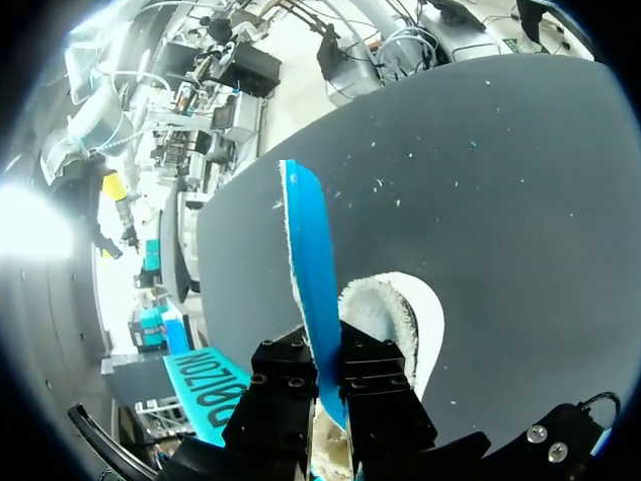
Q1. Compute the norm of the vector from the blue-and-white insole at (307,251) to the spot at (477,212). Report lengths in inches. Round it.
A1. Just about 5 inches.

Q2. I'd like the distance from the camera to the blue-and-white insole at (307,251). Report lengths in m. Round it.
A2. It's 0.07 meters away.

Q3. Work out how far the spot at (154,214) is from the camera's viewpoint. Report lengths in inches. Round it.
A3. The camera is 149 inches from the spot at (154,214).

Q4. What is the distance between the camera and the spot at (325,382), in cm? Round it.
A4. Looks like 8 centimeters.

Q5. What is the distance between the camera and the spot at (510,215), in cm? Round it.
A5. 10 centimeters from the camera.

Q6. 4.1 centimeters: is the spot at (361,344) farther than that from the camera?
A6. yes

